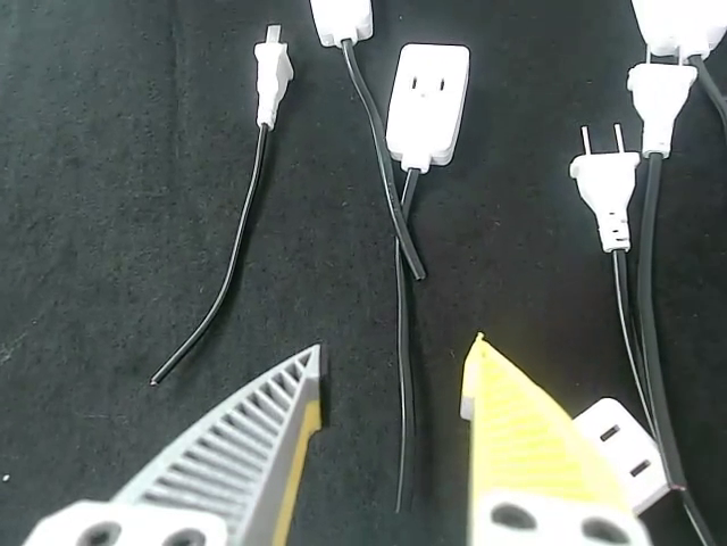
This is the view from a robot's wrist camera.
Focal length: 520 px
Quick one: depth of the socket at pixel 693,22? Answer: ~21.8cm
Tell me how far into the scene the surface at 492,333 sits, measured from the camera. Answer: ~19.7cm
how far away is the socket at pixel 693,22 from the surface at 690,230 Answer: ~9.3cm
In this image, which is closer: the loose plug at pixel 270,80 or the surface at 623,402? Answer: The surface at 623,402
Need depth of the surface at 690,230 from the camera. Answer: ~20.1cm
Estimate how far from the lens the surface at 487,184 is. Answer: ~22.1cm
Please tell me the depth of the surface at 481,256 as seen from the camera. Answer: ~20.9cm
